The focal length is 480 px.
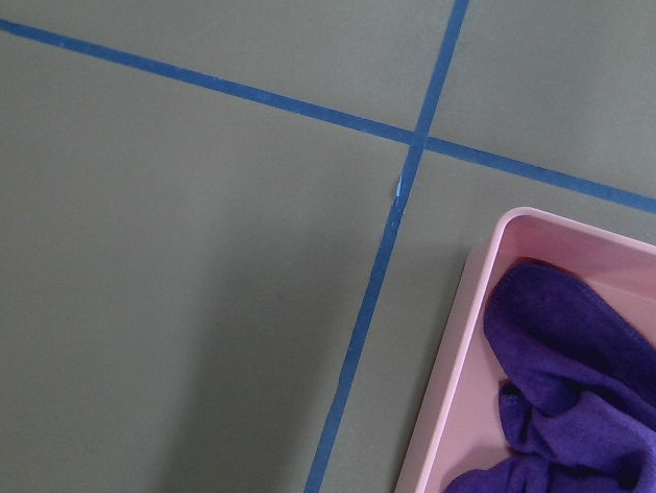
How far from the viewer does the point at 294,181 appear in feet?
1.14

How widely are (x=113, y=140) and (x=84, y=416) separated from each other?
0.663ft

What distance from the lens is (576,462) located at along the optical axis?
280 millimetres

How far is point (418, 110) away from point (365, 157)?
5.1 centimetres

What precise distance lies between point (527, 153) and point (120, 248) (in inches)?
11.81

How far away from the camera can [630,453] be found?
258 mm

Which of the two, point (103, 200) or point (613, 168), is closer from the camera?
point (613, 168)

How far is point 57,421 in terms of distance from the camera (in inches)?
13.83

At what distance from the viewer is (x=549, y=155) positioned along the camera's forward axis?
1.107 ft

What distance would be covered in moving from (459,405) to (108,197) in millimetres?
291

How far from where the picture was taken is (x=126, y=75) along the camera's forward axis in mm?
359

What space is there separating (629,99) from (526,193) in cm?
9.8

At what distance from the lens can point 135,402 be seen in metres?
0.35

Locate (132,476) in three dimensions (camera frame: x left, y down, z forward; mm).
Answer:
(140, 165, 346)

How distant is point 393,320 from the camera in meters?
0.34

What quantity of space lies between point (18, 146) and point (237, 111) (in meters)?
0.17

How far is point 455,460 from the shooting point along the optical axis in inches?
12.95

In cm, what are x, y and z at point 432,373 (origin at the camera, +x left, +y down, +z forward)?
(-7.1, 8.7, 32.9)

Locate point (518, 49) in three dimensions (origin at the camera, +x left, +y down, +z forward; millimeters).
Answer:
(-136, -140, 342)
